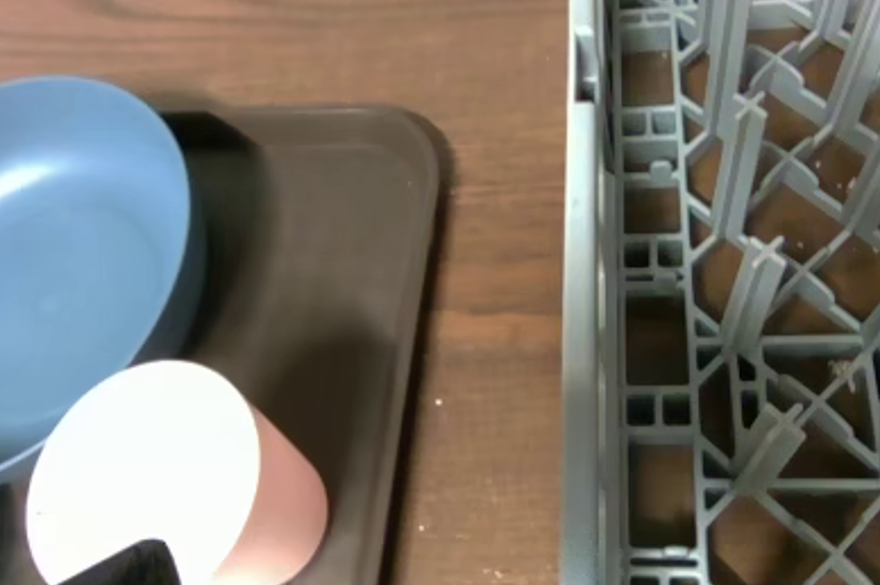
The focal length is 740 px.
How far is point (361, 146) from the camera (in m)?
0.37
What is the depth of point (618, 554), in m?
0.24
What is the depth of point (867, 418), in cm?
26.9
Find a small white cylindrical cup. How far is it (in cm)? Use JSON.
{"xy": [168, 468], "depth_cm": 22.4}
